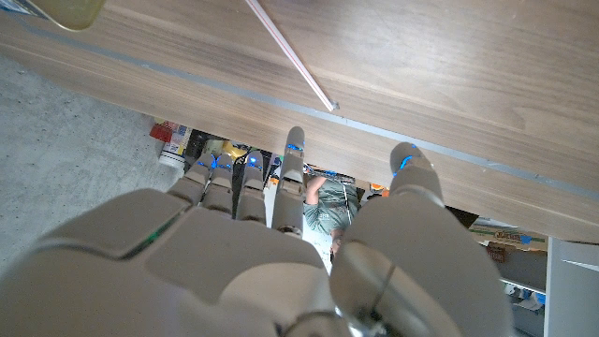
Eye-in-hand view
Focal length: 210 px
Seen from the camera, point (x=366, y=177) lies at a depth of 45.5 cm.
